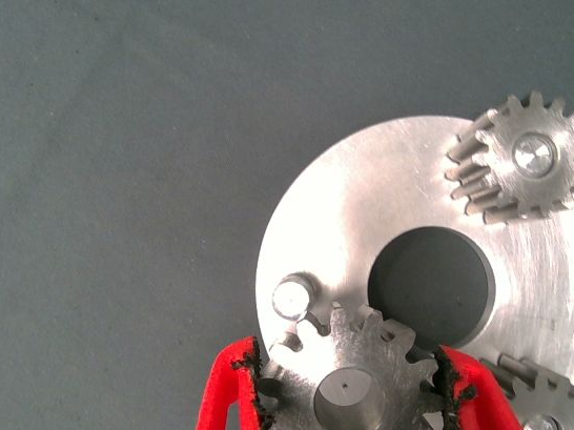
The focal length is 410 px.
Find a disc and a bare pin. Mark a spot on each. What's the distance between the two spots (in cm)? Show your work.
Disc: pixel (552, 273), depth: about 15.8 cm
Bare pin: pixel (292, 297), depth: about 13.2 cm
Offset across the image: about 10.1 cm
Depth offset = 15.8 - 13.2 = 2.6 cm
Total distance = sqrt(offset across the image^2 + depth offset^2) = sqrt(10.1^2 + 2.6^2) = 10.4 cm
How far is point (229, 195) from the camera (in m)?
0.164
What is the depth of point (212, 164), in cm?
16.4
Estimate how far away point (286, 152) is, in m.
0.165
